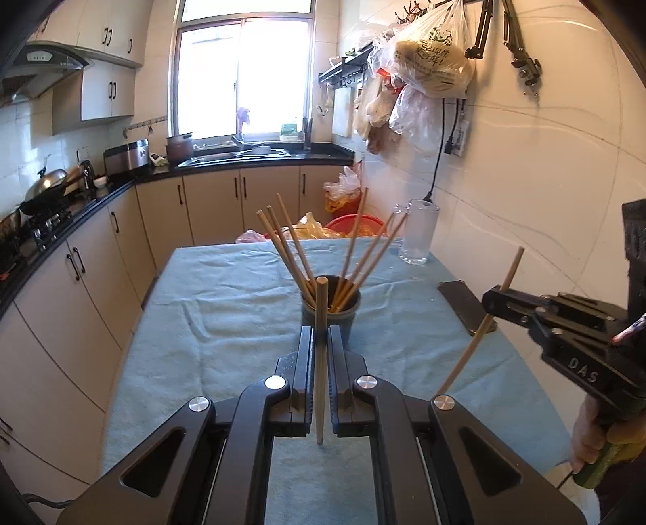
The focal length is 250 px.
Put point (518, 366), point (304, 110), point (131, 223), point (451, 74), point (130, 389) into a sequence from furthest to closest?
1. point (304, 110)
2. point (131, 223)
3. point (451, 74)
4. point (518, 366)
5. point (130, 389)

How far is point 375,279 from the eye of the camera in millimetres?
539

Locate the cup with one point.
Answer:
(331,311)

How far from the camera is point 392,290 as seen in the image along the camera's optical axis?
507mm

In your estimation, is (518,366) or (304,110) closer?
(518,366)

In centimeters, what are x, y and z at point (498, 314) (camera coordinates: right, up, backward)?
(12.7, -3.2, -14.2)

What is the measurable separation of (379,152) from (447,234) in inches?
23.46

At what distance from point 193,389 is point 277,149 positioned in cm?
178.4

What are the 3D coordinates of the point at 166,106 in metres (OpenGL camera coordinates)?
(-1.221, 1.283, -1.355)

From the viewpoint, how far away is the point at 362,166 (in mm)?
1329

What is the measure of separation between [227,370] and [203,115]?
2054 mm

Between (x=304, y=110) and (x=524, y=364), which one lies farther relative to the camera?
(x=304, y=110)

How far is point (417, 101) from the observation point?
0.628 meters

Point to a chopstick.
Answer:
[321,364]

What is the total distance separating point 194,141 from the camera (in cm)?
166.4

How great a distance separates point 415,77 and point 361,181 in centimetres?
89.0

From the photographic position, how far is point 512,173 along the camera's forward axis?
43.8 centimetres

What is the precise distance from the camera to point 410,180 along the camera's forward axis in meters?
0.899

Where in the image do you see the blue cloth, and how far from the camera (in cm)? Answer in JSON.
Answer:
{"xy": [202, 307], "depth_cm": 42.5}

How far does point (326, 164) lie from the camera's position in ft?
4.732
